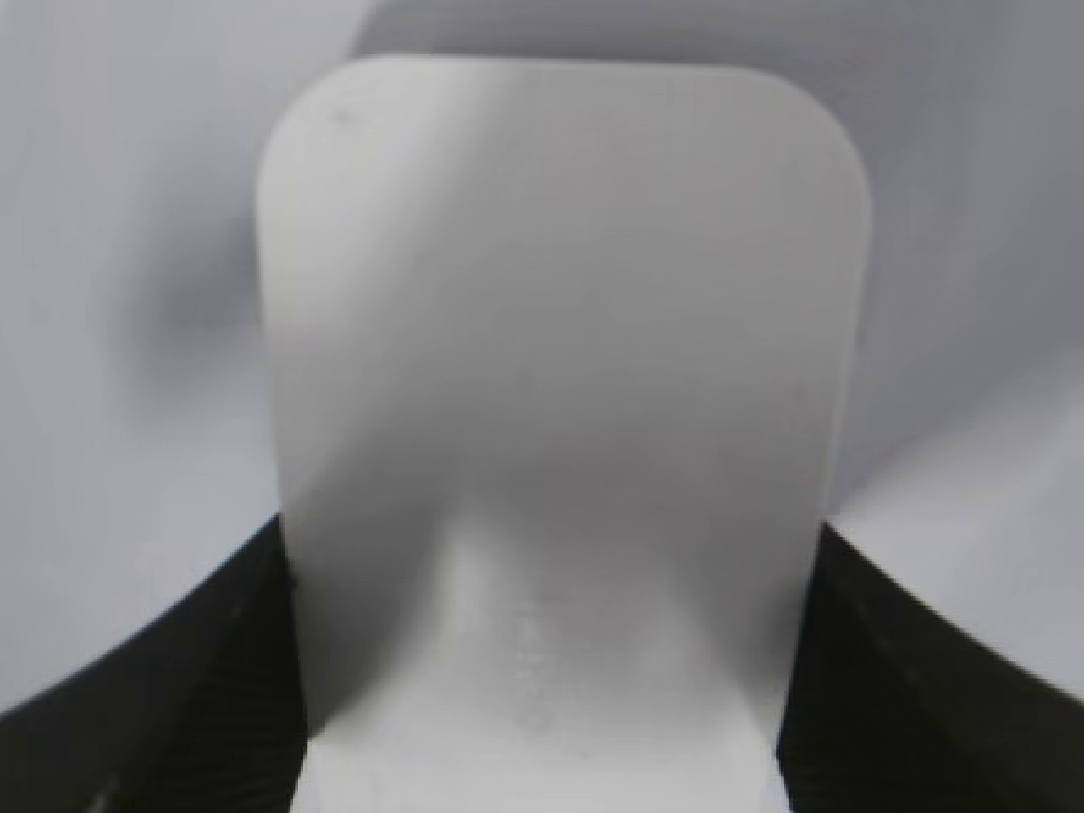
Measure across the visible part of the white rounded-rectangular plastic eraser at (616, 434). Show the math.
Actual size: about 6.4 cm
Edge pixels: (278, 434), (834, 434)
Size in pixels = 834 - 278 = 556 px
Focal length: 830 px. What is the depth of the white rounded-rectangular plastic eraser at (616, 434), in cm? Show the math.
Distance from the camera = focal length * actual size / size in pixels = 830 * 6.4 / 556 = 9.6 cm
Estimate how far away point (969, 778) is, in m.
0.063
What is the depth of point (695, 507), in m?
0.099
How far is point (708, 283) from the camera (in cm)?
9.0
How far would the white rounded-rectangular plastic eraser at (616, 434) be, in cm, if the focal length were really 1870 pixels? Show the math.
Distance from the camera = focal length * actual size / size in pixels = 1870 * 6.4 / 556 = 21.5 cm
